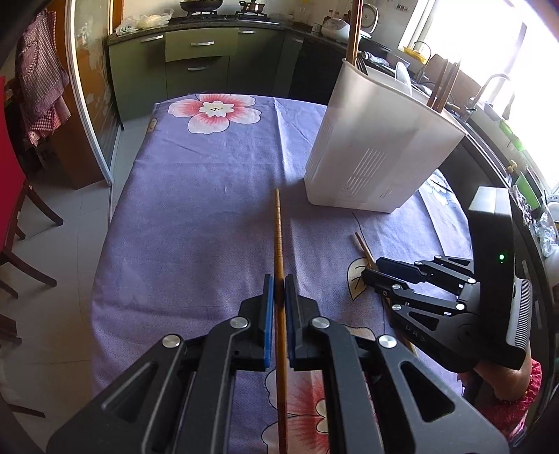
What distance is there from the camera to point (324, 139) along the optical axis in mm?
191

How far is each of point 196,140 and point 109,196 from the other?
3.628 ft

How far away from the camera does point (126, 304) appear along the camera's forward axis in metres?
0.15

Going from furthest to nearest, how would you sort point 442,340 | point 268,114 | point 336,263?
point 268,114, point 336,263, point 442,340

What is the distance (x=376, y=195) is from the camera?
23.0cm

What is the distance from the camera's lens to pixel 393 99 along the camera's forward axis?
0.405 feet

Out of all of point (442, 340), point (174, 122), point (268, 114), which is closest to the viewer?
point (442, 340)

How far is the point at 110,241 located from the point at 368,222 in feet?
0.98

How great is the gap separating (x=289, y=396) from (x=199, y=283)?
126 mm

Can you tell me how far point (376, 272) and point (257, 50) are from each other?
66.49 inches

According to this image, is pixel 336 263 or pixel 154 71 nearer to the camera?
pixel 336 263

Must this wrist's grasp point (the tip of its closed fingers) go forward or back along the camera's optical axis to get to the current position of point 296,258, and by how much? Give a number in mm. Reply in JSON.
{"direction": "forward", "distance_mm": 75}

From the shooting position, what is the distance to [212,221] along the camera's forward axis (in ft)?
0.69

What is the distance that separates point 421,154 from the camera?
0.562ft

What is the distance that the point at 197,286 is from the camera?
0.571 feet

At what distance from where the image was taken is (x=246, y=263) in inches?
7.68

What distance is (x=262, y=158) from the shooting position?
0.902 ft

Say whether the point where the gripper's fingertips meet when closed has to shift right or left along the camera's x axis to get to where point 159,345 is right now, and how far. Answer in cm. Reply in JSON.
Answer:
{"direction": "left", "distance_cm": 4.3}

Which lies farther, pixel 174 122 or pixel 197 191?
pixel 174 122

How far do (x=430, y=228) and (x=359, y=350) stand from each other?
304mm

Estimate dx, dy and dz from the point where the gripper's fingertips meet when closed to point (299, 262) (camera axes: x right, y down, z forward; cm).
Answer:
(2.2, -0.2, 7.5)

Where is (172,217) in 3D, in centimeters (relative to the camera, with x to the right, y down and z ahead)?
(-10.9, -1.1, 20.3)

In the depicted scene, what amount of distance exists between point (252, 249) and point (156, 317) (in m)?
0.11

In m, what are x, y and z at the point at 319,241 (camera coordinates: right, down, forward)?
(0.044, 0.014, 0.224)

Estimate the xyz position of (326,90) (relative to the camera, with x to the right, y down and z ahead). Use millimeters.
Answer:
(285, -805, 1042)

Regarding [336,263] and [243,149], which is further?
[243,149]

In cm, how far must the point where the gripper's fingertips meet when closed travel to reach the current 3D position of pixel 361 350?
7.1
